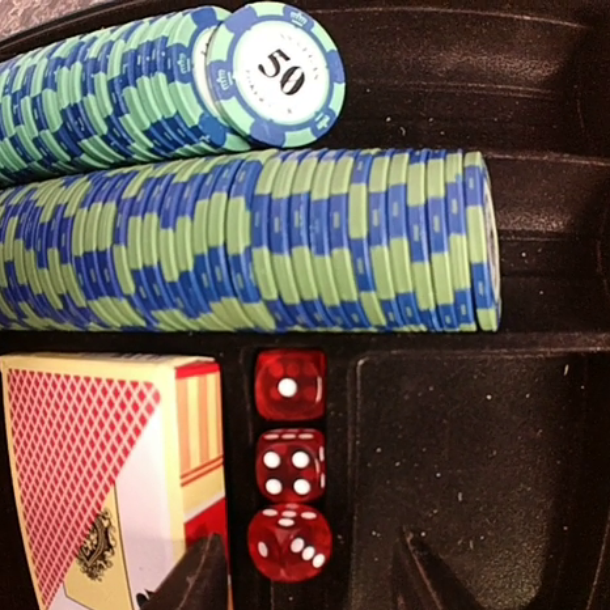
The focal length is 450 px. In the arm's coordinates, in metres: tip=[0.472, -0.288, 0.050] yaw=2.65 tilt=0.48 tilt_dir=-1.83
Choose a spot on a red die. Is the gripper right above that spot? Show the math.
Red die: at (289, 537)
Where the gripper would land: (312, 540)
Gap right in the image ~ -0.005 m
Gap up in the image ~ 0.001 m
Image right, in the arm's axes = (cos(yaw), sin(yaw)) = (cos(2.65), sin(2.65)) = (-0.882, 0.472)
Image up, in the arm's axes = (-sin(yaw), cos(yaw)) = (-0.472, -0.882)
Move = gap right * image right + gap up * image up = -0.005 * (-0.882, 0.472) + 0.001 * (-0.472, -0.882) = (0.004, -0.003) m
Target = tip + move = (0.472, -0.288) + (0.004, -0.003) = (0.476, -0.291) m
Length of the move = sqrt(0.004**2 + (-0.003)**2) = 0.005 m
Lined up (within 0.02 m)? 0.005 < 0.02, so yes
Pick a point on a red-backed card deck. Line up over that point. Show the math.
Red-backed card deck: at (115, 435)
Where the gripper would land: (312, 540)
Gap right in the image ~ -0.042 m
Gap up in the image ~ 0.027 m
Image right, in the arm's axes = (cos(yaw), sin(yaw)) = (cos(2.65), sin(2.65)) = (-0.882, 0.472)
Image up, in the arm's axes = (-sin(yaw), cos(yaw)) = (-0.472, -0.882)
Move = gap right * image right + gap up * image up = -0.042 * (-0.882, 0.472) + 0.027 * (-0.472, -0.882) = (0.024, -0.044) m
Target = tip + move = (0.472, -0.288) + (0.024, -0.044) = (0.496, -0.332) m
Length of the move = sqrt(0.024**2 + (-0.044)**2) = 0.050 m
Lined up already (within 0.02 m)? 0.050 >= 0.02, so no
